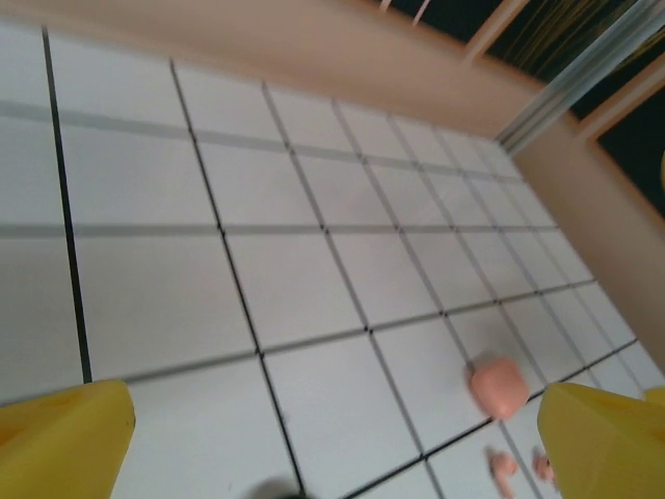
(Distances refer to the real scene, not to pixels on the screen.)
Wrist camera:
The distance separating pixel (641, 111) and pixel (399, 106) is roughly 400 millimetres.
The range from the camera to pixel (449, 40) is 550 millimetres.
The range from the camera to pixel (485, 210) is 575 millimetres.
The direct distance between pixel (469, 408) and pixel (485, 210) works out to 315 millimetres.
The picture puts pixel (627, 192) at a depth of 671 millimetres.
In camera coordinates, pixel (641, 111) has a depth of 654 millimetres.
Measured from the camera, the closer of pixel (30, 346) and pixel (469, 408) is pixel (30, 346).
